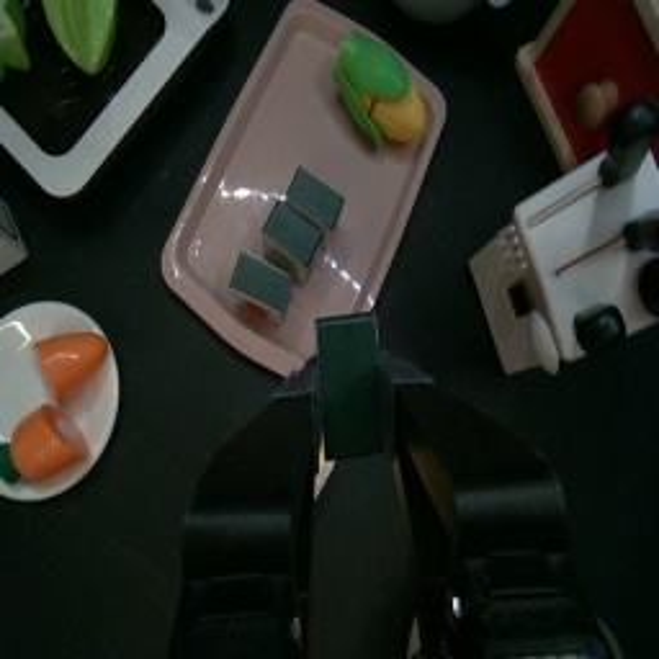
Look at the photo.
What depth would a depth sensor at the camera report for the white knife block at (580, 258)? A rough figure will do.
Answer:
The camera is 214 millimeters from the white knife block at (580, 258).
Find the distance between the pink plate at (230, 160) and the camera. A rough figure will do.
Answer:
Approximately 321 millimeters.
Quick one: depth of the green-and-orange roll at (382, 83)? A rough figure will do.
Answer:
About 304 millimeters.
